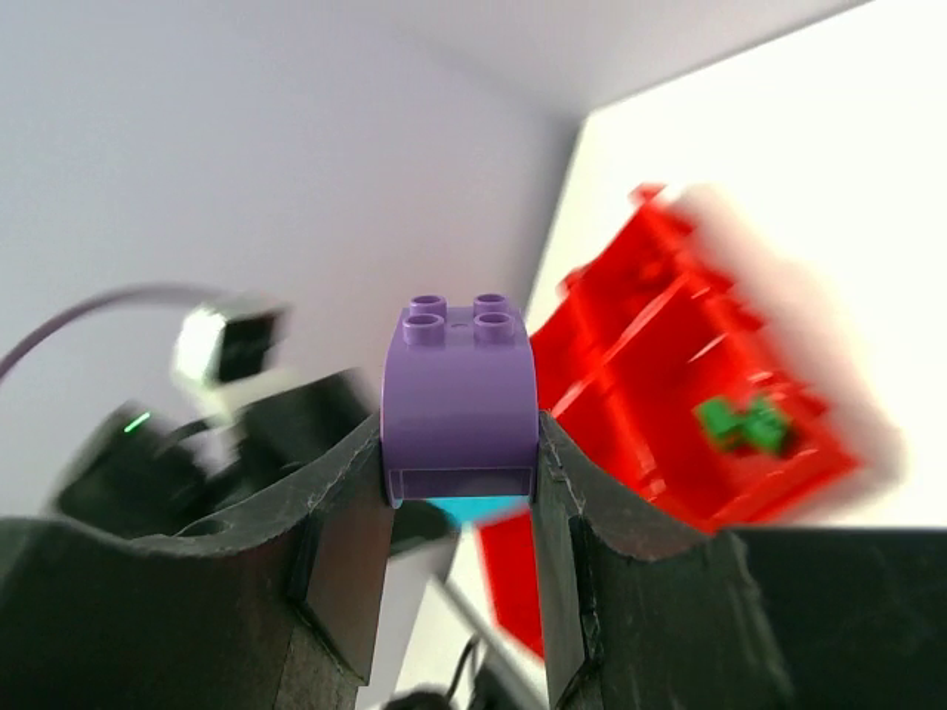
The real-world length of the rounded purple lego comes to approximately 4.8 cm.
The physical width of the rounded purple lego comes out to 3.3 cm.
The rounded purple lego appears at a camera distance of 12.4 cm.
